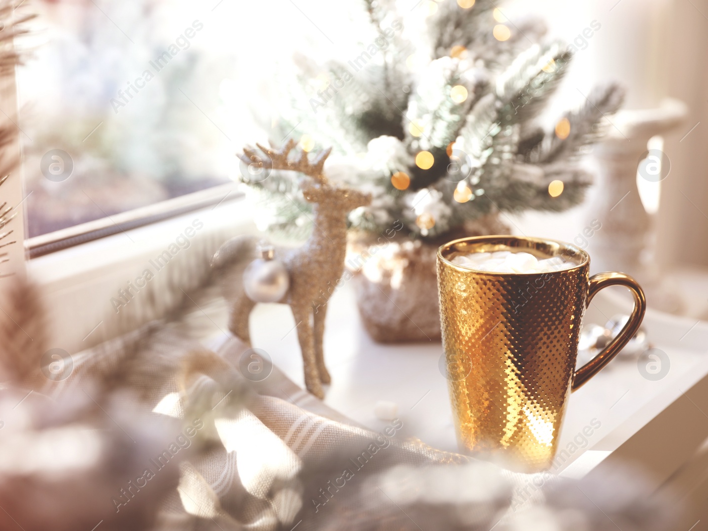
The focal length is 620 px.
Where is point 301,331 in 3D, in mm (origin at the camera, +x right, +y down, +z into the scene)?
(-56, 69, 654)

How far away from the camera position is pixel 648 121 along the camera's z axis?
4.38ft

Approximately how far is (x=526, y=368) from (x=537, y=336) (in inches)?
1.0

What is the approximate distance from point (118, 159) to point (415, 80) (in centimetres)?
39

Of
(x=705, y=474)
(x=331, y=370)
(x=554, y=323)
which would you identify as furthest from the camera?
(x=331, y=370)

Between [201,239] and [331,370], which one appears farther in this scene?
[331,370]

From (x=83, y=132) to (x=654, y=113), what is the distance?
1189mm

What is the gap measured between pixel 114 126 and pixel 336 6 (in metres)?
0.46

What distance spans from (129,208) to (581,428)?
61cm

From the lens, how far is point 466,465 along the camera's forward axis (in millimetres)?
292

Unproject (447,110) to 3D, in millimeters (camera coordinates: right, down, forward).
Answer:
(97, -161, 644)

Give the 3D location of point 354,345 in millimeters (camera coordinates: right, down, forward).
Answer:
(0, 103, 803)

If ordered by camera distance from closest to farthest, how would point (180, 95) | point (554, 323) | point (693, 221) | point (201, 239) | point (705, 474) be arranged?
point (201, 239), point (554, 323), point (705, 474), point (180, 95), point (693, 221)

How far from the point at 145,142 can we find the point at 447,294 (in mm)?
555

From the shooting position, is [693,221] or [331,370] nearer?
[331,370]

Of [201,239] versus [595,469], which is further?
[595,469]

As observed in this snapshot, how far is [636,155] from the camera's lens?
4.55 feet

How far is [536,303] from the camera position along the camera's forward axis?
1.42 ft

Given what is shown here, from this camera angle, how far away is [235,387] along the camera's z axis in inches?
8.6

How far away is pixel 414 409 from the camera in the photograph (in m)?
0.63

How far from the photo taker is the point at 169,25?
88cm

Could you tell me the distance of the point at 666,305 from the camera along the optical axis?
145 centimetres

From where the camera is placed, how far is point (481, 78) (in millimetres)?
652
